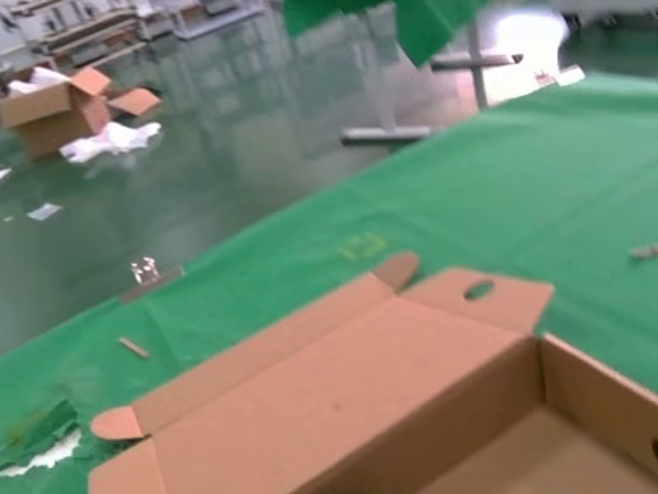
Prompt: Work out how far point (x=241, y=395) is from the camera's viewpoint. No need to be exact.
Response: 46 cm

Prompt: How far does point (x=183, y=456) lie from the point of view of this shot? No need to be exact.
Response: 40 cm

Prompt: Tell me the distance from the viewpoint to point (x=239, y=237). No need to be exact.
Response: 69 cm

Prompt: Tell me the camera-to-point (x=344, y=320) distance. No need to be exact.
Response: 51 cm

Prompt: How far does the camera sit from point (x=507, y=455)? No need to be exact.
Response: 35 cm

